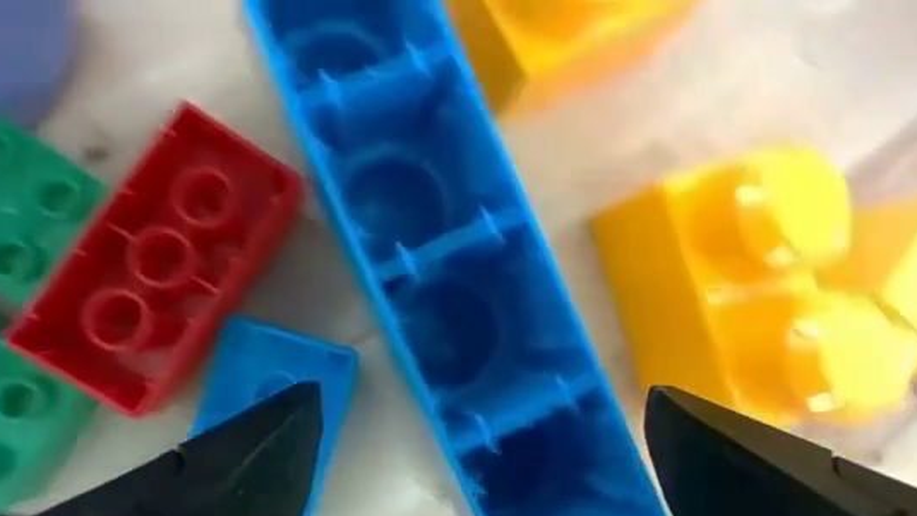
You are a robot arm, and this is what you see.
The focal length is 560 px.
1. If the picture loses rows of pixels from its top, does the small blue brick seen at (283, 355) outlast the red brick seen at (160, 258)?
yes
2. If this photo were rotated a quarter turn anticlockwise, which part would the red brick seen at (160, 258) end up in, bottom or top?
bottom
